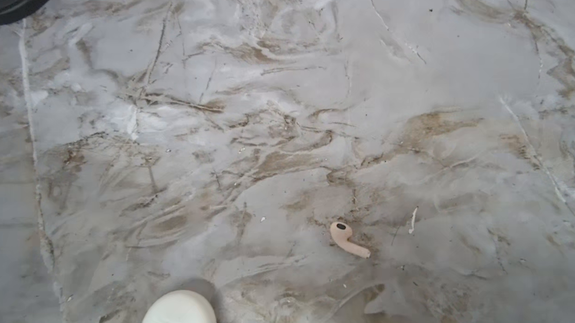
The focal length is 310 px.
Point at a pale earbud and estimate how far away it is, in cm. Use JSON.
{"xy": [340, 231], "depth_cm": 21.5}
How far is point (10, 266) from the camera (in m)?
0.248
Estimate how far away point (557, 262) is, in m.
0.206
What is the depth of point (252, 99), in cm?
27.1
